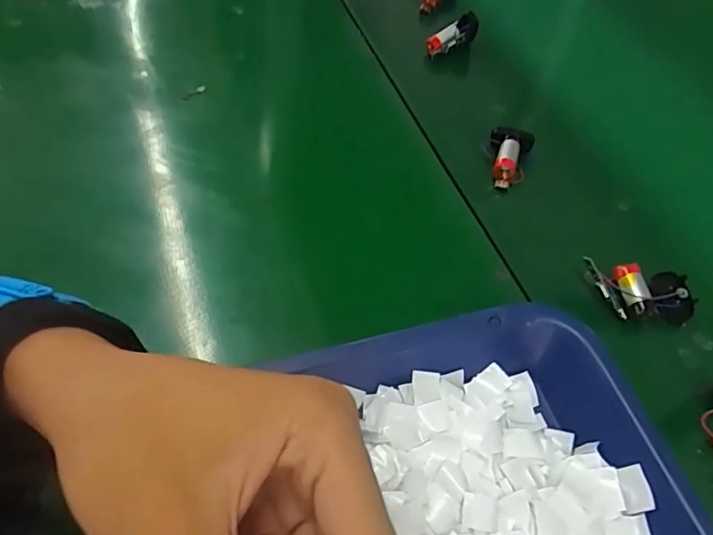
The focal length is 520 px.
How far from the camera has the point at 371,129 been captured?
737 millimetres

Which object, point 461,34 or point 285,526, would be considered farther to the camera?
point 461,34

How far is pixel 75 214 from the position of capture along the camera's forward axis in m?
0.358

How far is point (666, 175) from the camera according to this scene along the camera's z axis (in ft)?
3.019

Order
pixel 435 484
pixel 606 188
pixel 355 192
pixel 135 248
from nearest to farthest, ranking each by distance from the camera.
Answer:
pixel 435 484 → pixel 135 248 → pixel 355 192 → pixel 606 188

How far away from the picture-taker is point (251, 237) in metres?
0.901

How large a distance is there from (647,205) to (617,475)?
0.831 m

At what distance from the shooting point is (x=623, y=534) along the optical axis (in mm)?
244

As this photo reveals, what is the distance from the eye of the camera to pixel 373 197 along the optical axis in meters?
0.842

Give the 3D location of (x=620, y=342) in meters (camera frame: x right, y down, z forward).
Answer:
(0.176, 0.050, 0.347)

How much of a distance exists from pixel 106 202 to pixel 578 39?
2.543 ft

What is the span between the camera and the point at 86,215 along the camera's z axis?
14.12 inches

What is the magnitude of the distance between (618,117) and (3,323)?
949mm

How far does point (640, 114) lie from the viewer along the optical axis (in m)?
0.880

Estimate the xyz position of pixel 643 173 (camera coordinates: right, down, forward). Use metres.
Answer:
(0.512, -0.166, 0.929)

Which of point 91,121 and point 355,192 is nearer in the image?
point 91,121

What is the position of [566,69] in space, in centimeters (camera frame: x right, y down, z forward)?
(34.9, -33.0, 86.7)

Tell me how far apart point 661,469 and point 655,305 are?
0.365ft

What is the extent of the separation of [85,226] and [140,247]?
51 mm

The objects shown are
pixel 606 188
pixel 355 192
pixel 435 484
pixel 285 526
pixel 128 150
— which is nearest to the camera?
pixel 285 526

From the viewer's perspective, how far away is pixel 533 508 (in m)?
0.244

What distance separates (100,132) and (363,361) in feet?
0.929

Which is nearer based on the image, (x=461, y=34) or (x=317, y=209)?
(x=461, y=34)
